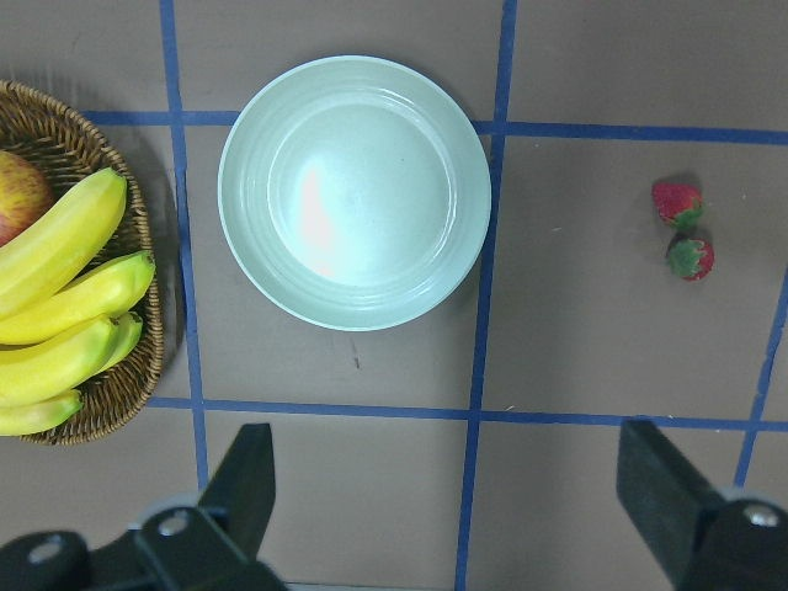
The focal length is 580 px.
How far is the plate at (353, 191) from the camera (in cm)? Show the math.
Real size ≈ 19.7 cm
Edges: (353, 56), (353, 330)
Apparent size = 330 - 56 = 274 px
Distance from the camera = focal length · real size / apparent size = 580 · 19.7 / 274 = 41.7 cm
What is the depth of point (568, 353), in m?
0.475
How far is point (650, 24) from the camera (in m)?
0.399
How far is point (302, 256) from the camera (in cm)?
44.5
